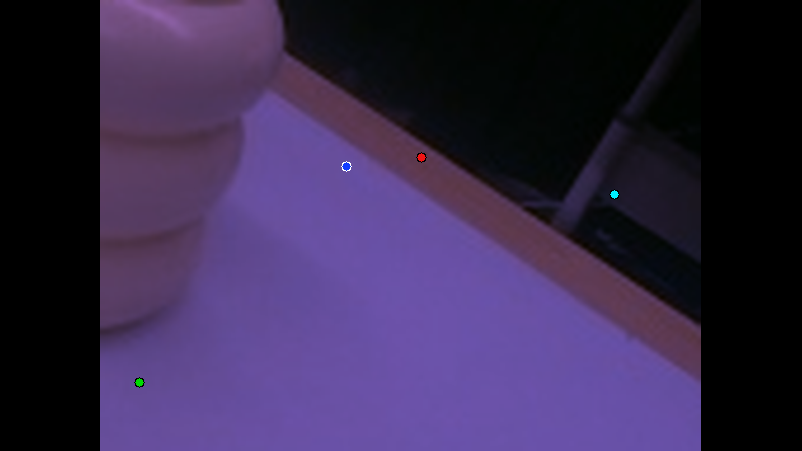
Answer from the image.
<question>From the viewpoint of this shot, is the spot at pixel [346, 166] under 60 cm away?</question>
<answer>Yes</answer>
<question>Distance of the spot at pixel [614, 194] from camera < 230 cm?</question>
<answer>Yes</answer>
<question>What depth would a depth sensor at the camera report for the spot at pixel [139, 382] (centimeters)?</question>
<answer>28.0 cm</answer>
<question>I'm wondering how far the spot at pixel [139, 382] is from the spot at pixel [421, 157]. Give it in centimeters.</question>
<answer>29.6 cm</answer>
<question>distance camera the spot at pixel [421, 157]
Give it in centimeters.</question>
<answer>55.2 cm</answer>
